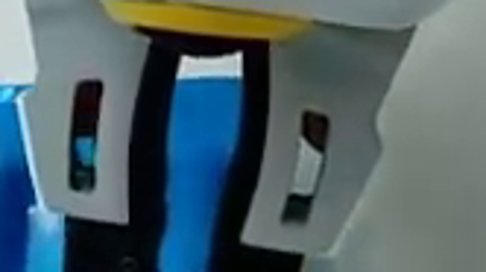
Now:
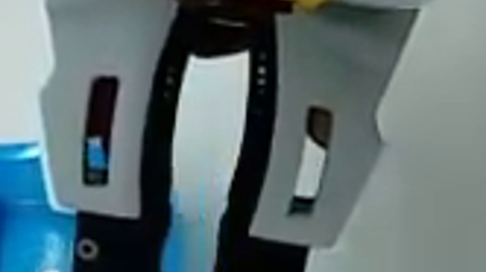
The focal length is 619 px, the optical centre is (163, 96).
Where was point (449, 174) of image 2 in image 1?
out of view
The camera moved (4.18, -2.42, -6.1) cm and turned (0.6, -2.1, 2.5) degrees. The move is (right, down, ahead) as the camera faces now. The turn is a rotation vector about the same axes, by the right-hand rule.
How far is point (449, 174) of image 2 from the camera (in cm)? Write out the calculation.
Same point in image 1: out of view, so can't triangulate
Depth by eye ≈ 30.2 cm
